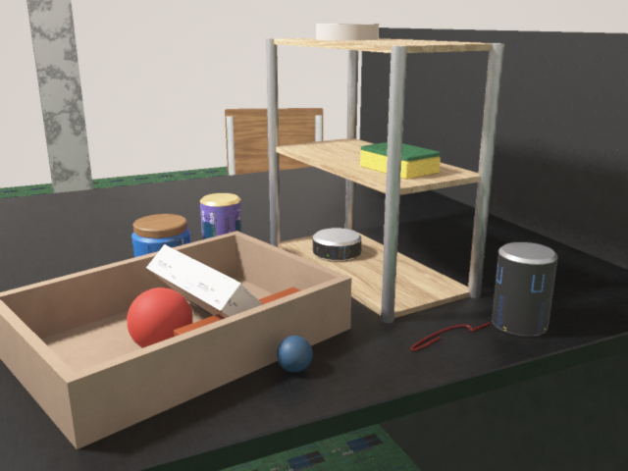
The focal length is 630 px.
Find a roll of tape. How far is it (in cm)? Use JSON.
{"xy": [347, 31], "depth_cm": 94.8}
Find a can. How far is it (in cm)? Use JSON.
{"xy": [337, 244], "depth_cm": 105.2}
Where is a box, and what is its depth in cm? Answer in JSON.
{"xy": [202, 284], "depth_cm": 78.0}
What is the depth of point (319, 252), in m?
1.070
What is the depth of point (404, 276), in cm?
100.7
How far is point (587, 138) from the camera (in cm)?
109.5
